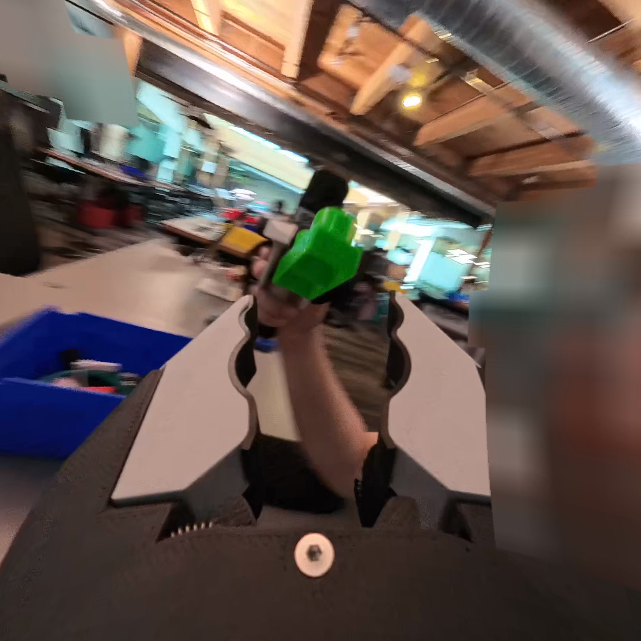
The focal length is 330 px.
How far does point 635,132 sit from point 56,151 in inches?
217.45

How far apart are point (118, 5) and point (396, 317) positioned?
7.04m

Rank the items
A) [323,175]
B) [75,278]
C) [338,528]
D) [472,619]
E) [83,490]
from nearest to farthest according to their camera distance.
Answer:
[472,619] → [83,490] → [323,175] → [338,528] → [75,278]

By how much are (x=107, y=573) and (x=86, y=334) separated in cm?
57.6

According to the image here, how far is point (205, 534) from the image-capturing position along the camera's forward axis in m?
0.05

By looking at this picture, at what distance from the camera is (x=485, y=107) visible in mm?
4160

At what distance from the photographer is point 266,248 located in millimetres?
389

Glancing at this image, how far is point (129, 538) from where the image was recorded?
56 millimetres

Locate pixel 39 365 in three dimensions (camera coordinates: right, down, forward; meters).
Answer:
(-0.400, 0.065, 0.478)

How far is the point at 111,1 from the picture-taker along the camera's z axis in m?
4.65

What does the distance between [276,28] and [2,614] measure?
6488 mm

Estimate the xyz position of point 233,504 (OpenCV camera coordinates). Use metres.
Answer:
(-0.016, 0.033, 0.060)

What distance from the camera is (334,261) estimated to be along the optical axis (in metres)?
0.18

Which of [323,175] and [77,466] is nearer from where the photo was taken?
[77,466]

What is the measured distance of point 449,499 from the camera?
0.201ft

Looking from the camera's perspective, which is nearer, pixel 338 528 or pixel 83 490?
pixel 83 490

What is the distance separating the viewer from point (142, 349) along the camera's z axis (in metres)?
0.55
